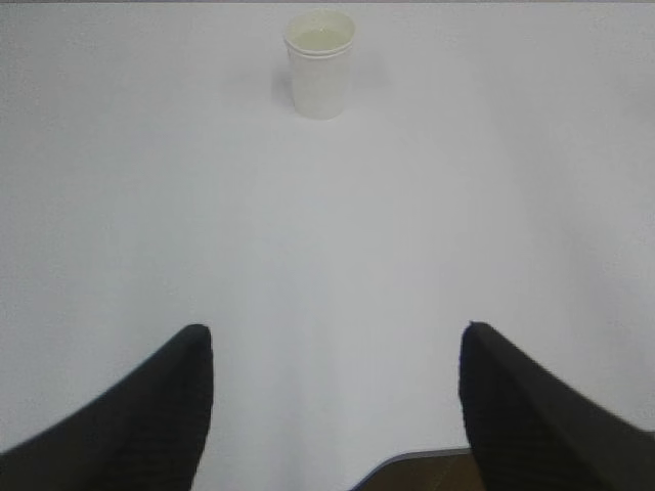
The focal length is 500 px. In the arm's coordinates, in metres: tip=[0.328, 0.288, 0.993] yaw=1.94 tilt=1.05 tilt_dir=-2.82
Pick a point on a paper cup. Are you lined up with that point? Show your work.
Paper cup: at (320, 61)
Where the gripper would land if it went straight down: below the picture
Error right in the picture ≈ 0.001 m
Error up in the picture ≈ 0.362 m
Picture right, in the arm's axes = (cos(yaw), sin(yaw)) = (cos(1.94), sin(1.94)) = (-0.361, 0.933)
Picture up, in the arm's axes = (-sin(yaw), cos(yaw)) = (-0.933, -0.361)
Move = error right × picture right + error up × picture up = 0.001 × (-0.361, 0.933) + 0.362 × (-0.933, -0.361) = (-0.338, -0.130) m
Goal = tip + move = (0.328, 0.288) + (-0.338, -0.130) = (-0.010, 0.158) m
Distance to move = √((-0.338)² + (-0.130)²) = 0.362 m
Lined up (within 0.02 m)? 0.362 ≥ 0.02, so no
